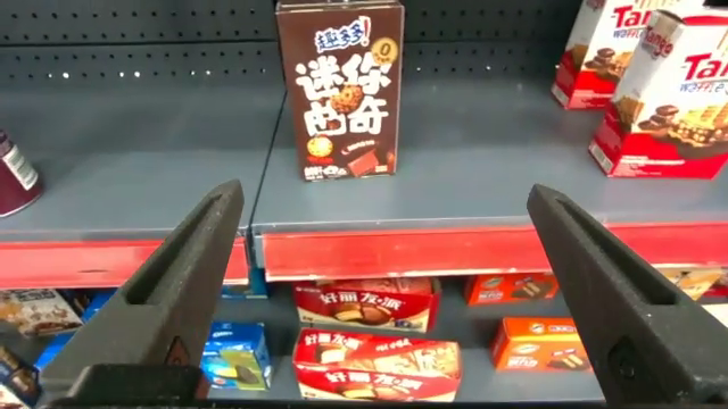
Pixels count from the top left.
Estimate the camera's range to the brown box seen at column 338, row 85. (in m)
About 0.284 m.

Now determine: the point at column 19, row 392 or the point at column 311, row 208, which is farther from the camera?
The point at column 19, row 392.

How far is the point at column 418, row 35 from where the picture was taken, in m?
About 0.475 m.

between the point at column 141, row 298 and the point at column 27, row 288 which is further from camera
The point at column 27, row 288.

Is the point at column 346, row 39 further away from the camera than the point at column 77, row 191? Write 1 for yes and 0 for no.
0

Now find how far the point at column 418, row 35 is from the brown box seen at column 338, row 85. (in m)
About 0.245 m.

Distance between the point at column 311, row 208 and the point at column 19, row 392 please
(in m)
About 0.594 m.

